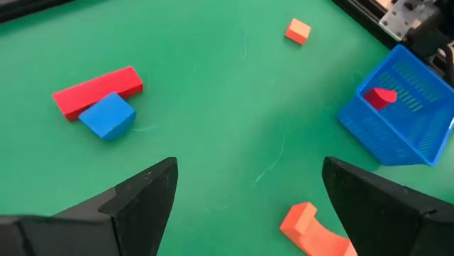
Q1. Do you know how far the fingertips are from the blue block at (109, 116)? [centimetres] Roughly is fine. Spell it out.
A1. Fifteen centimetres

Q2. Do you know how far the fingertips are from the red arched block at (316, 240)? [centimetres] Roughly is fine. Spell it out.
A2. Fifteen centimetres

